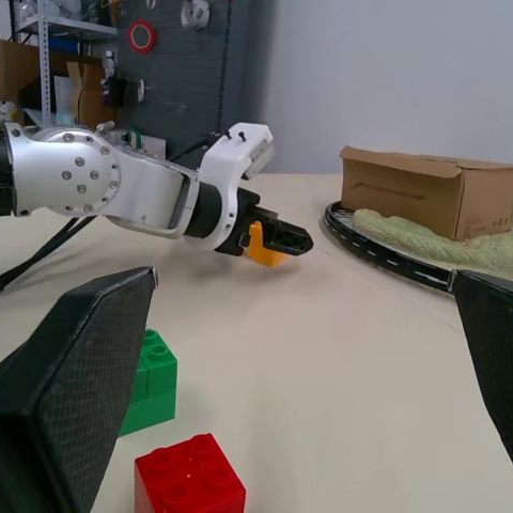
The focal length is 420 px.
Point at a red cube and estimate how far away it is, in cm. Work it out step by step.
Pixel: (189, 476)
Opposite edges: (135, 473), (234, 473)
Apparent size = 234 - 135 = 99 px
Real size ≈ 3.5 cm
Depth = focal length · real size / apparent size = 420 · 3.5 / 99 = 14.8 cm
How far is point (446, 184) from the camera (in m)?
0.495
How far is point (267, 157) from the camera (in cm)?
38.7
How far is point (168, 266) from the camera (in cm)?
39.3
